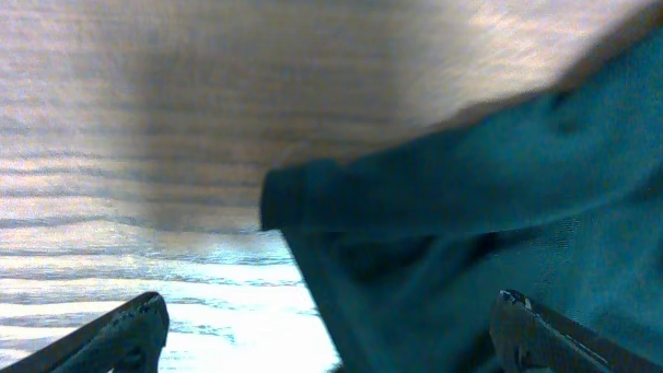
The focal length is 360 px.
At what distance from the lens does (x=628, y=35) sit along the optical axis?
6.45 inches

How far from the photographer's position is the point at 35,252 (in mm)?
143

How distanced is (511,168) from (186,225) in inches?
5.73

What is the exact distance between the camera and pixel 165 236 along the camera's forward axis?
0.148 m

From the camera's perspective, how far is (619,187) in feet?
0.549

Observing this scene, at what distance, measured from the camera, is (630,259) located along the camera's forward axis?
6.75 inches

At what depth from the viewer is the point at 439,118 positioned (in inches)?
6.18

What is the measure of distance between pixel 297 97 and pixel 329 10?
0.129ft

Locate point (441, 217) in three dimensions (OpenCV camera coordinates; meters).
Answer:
(0.049, 0.014, 0.159)

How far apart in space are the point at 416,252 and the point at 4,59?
18.4 cm

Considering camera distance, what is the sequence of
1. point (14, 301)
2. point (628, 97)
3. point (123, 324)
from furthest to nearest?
point (628, 97) → point (14, 301) → point (123, 324)

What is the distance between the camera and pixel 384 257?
15.8cm

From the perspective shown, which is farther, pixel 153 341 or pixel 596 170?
pixel 596 170

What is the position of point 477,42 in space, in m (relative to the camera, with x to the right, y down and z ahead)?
(0.065, -0.064, 0.156)

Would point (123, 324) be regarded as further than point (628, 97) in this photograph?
No

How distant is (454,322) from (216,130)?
13.6cm

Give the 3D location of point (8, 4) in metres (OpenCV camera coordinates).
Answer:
(-0.125, -0.070, 0.135)

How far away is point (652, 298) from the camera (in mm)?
175

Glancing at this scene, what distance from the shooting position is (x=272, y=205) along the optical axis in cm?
15.1

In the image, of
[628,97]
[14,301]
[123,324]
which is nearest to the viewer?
[123,324]

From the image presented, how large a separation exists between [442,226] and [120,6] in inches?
6.38

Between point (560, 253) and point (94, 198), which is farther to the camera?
point (560, 253)

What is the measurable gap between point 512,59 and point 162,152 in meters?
0.157
